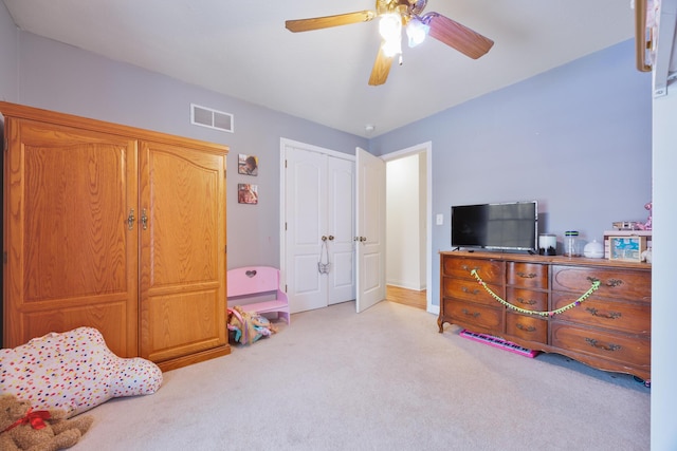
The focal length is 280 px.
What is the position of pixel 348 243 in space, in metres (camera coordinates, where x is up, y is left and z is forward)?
(-0.26, -0.14, 3.95)

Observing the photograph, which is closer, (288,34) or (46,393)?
(46,393)

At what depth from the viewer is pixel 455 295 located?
8.51ft

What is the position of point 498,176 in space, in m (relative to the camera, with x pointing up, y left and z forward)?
(0.50, -1.64, 2.82)

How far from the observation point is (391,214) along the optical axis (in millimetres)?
5285

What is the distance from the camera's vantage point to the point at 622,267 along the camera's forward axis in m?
1.73

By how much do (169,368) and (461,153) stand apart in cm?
338

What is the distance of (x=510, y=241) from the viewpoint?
8.18ft

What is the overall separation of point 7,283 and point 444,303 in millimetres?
3128

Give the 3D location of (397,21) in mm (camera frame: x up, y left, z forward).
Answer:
(1104, -317, 1493)

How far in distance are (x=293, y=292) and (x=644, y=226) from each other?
10.5 feet

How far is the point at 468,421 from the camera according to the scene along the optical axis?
4.75ft

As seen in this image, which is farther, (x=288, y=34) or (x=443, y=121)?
(x=443, y=121)

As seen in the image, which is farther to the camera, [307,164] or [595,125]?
[307,164]

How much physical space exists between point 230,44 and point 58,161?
1403 millimetres

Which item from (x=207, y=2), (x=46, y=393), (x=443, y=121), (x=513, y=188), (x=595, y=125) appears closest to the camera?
(x=46, y=393)

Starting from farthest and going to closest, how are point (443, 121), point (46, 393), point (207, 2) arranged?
point (443, 121)
point (207, 2)
point (46, 393)

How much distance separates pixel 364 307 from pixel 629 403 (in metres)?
2.33

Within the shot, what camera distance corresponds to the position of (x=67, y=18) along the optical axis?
6.22ft

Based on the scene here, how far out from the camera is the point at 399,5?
4.85 ft

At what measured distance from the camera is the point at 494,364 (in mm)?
2059

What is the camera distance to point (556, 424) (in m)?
1.43

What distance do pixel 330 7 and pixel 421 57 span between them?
88 cm
